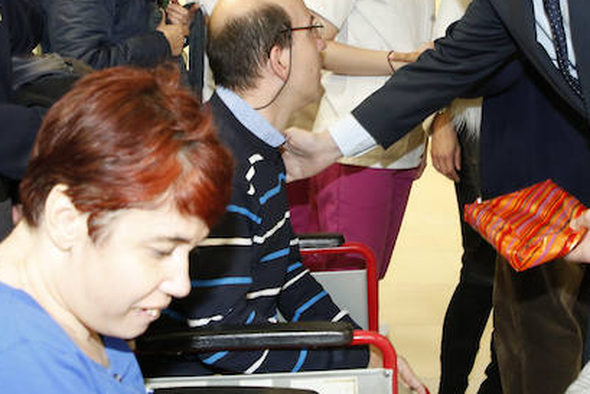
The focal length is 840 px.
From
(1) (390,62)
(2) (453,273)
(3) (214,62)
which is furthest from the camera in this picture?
(2) (453,273)

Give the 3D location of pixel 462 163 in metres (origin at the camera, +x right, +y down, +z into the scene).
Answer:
(0.54, -0.11, 2.70)

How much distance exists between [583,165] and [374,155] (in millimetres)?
643

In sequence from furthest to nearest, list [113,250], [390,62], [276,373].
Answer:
[390,62] > [276,373] > [113,250]

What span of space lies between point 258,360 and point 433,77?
2.96ft

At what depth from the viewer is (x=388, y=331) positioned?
3416 mm

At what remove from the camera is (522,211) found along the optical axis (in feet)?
6.06

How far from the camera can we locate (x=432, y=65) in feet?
7.12

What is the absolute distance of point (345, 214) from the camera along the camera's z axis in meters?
2.59

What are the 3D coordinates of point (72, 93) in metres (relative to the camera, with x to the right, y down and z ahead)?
(-0.27, -0.13, 1.04)

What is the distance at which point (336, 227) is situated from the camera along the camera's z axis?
2.61 m

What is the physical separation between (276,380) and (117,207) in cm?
62

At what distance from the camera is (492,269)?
8.41 feet

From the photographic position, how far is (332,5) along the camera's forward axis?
8.26ft

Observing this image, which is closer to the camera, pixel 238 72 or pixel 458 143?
pixel 238 72

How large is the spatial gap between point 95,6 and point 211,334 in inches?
52.7

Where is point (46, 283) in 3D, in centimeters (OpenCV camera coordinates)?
(-30, 10, 106)

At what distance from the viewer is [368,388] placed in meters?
1.49

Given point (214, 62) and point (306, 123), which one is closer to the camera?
point (214, 62)

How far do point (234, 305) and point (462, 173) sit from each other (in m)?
1.29

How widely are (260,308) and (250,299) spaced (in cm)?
3

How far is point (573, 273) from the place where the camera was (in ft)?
6.92
